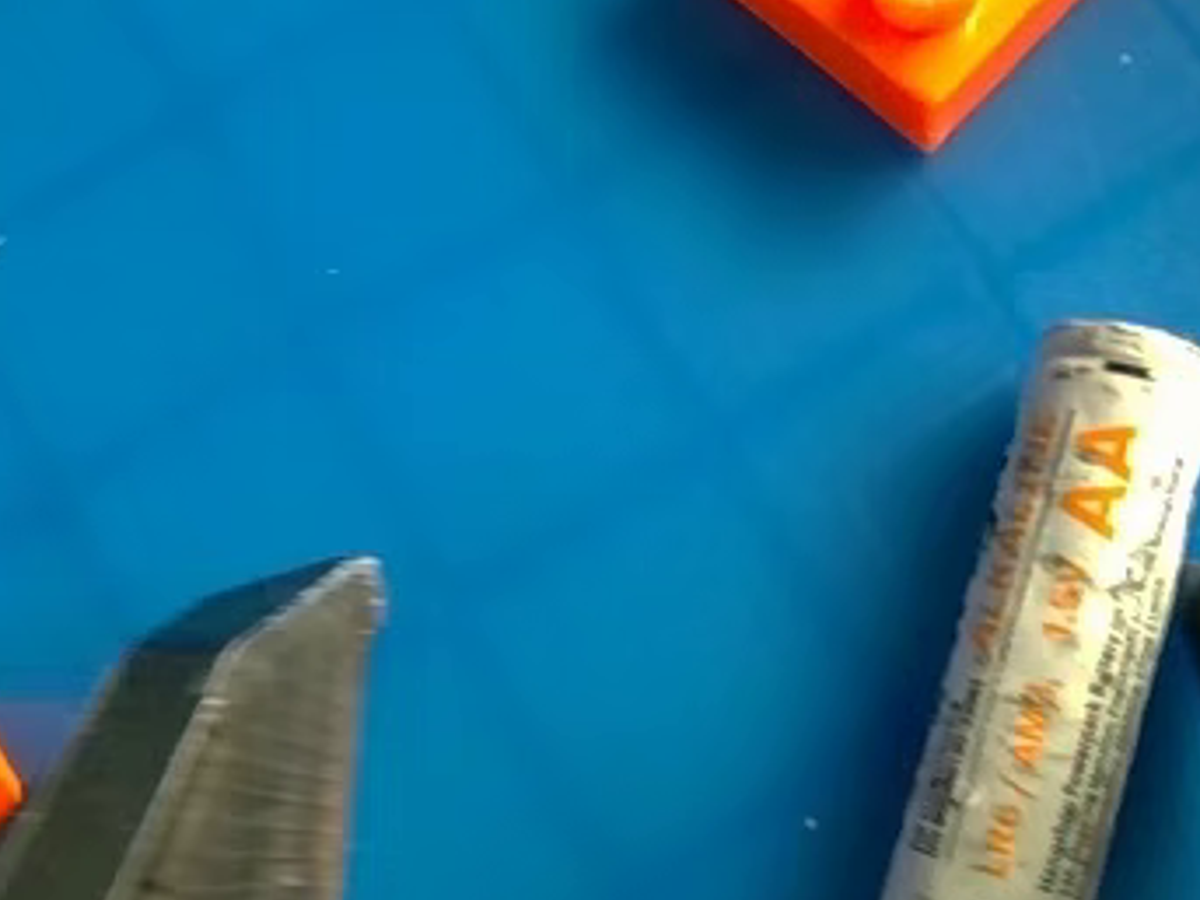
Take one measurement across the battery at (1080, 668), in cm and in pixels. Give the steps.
Physical span ≈ 1.4 cm
Endpoints: (956, 635), (1149, 687)
Apparent span = √((1149 - 956)² + (687 - 635)²) = 200 px
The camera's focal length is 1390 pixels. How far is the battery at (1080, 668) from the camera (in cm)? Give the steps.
Depth = focal length · physical span / apparent span = 1390 · 1.4 / 200 = 9.7 cm
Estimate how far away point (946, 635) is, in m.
0.109
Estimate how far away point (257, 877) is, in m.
0.076
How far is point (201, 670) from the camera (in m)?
0.076
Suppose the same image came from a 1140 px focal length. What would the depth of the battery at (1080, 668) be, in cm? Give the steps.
Depth = focal length · physical span / apparent span = 1140 · 1.4 / 200 = 8.0 cm
